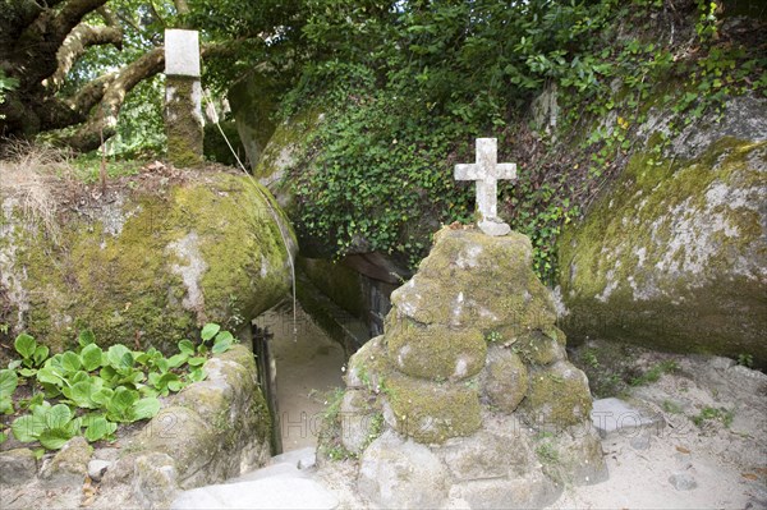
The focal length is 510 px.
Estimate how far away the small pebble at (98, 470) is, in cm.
298.2
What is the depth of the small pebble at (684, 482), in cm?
293.9
